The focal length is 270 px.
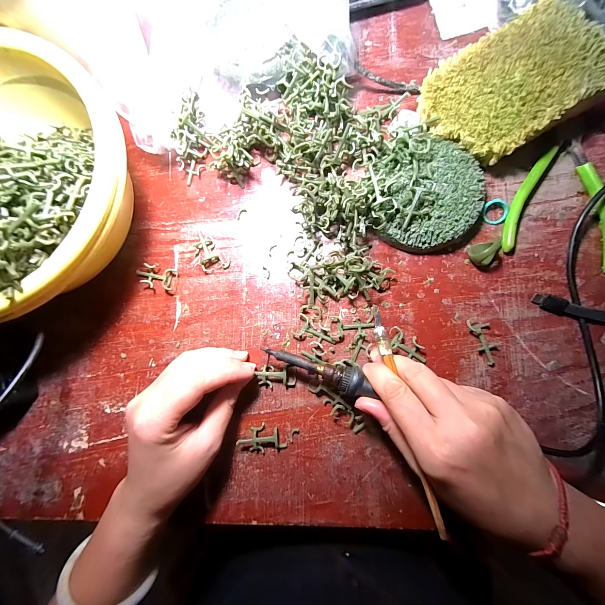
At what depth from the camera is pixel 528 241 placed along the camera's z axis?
25.2 centimetres

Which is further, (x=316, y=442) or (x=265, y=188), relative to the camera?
(x=265, y=188)

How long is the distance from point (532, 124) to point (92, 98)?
1.141 ft

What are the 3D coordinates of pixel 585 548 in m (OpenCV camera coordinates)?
(0.172, 0.149, 0.164)

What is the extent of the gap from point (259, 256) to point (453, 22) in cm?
31.2

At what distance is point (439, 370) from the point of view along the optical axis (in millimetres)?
245

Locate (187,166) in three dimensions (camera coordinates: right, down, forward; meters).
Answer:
(-0.118, -0.139, 0.277)

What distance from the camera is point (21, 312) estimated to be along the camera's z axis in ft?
0.642

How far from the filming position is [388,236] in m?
0.248

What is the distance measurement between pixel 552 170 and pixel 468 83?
0.388ft

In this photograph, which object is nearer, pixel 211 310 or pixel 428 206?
pixel 428 206

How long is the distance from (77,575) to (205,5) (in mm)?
495

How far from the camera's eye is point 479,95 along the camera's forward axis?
23.0cm

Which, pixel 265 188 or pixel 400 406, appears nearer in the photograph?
pixel 400 406

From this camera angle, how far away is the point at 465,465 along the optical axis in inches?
6.16

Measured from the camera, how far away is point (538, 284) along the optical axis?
9.70 inches

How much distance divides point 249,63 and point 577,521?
0.432 m

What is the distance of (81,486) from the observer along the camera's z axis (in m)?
0.253

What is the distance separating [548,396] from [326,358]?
0.197m

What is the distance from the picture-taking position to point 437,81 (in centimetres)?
23.8

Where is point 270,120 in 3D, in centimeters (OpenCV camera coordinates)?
(-2.9, -16.6, 24.6)
